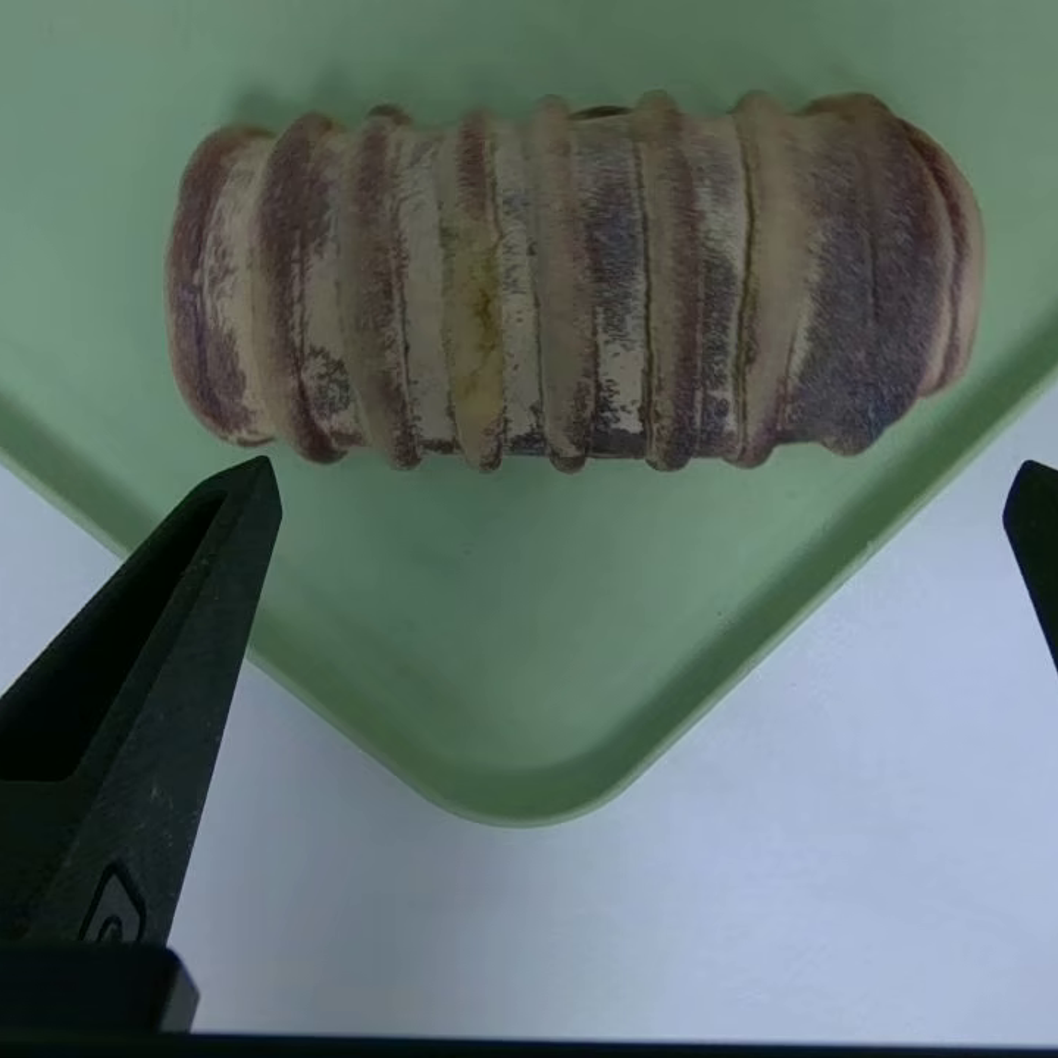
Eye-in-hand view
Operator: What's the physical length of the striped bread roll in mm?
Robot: 144 mm
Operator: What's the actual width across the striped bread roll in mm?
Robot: 63 mm
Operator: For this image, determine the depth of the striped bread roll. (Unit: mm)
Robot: 162 mm
